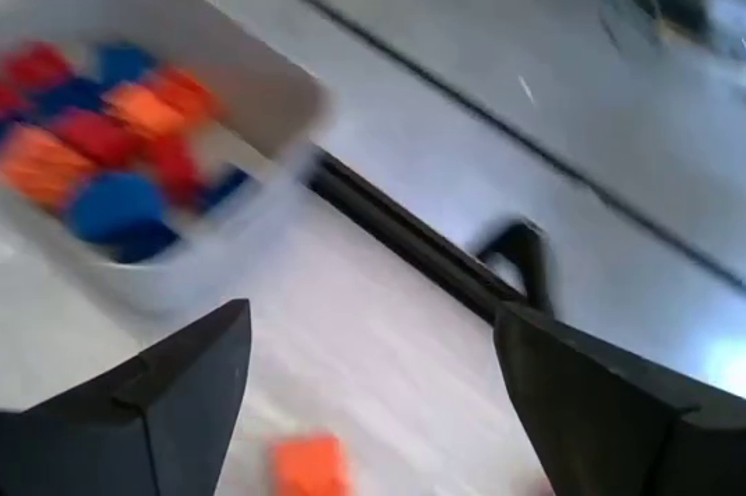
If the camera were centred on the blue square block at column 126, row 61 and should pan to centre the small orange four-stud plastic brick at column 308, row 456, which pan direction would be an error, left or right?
left
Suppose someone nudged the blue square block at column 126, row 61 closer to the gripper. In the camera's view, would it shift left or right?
right
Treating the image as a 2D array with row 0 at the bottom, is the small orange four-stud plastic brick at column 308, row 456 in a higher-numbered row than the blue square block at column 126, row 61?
no
